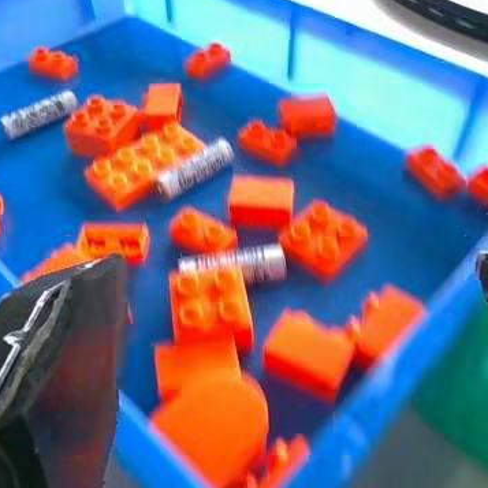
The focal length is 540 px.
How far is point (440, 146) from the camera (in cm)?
27.2
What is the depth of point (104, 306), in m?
0.09
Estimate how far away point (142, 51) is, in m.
0.36
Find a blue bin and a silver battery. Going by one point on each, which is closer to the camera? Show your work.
Blue bin: pixel (127, 6), depth ~ 39.5 cm
Silver battery: pixel (58, 105), depth ~ 30.9 cm
Depths: 30.9 < 39.5
Closer to the camera: silver battery
